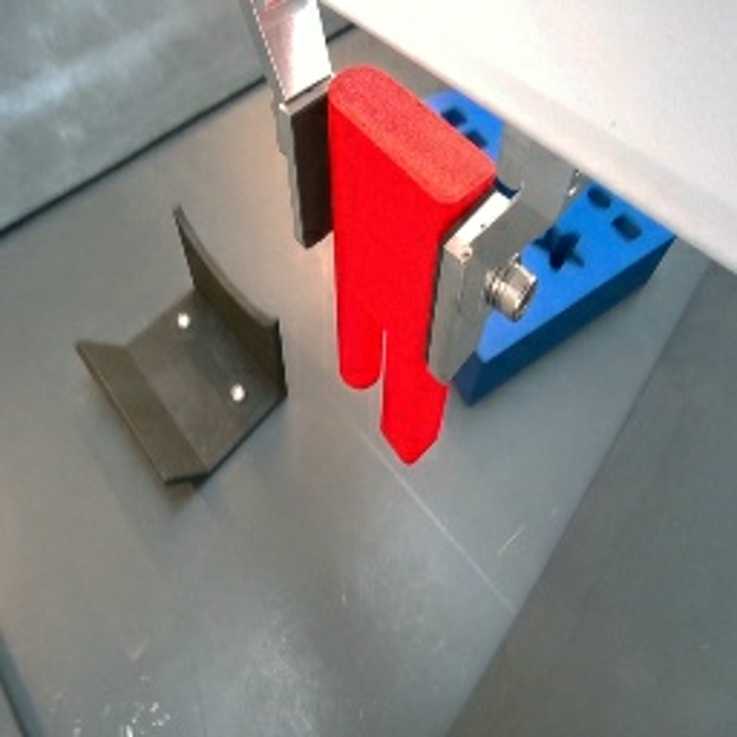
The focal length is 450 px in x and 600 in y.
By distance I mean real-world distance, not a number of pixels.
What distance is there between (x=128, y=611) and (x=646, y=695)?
11.98 inches

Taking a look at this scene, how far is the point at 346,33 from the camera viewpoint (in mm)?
613

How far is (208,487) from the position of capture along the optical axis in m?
0.332

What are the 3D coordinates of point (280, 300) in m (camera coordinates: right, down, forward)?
(-0.072, -0.046, 0.411)

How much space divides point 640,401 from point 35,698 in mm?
461

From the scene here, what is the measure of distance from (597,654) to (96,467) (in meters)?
0.348

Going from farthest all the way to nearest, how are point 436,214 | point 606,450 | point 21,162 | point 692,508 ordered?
point 21,162
point 606,450
point 692,508
point 436,214

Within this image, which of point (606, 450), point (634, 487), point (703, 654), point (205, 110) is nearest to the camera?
point (703, 654)

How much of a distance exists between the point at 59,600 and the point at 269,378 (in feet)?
0.592

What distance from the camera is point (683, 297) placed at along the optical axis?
0.435 meters

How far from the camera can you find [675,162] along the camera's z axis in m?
0.062

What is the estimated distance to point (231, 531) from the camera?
320mm

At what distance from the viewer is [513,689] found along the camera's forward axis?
10.36 inches

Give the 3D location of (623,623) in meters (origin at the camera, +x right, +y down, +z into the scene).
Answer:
(0.150, 0.109, 0.254)

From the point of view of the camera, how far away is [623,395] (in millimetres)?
384

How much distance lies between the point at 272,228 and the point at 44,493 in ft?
0.841

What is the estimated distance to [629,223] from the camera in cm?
40.8

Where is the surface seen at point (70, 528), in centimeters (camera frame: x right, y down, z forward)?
(-20.5, 8.5, 31.5)

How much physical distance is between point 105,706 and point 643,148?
13.22 inches

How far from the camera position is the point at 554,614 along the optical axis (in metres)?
0.282

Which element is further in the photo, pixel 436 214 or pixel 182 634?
pixel 182 634

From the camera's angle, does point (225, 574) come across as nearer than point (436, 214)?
No

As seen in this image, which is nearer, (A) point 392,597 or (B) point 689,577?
(B) point 689,577
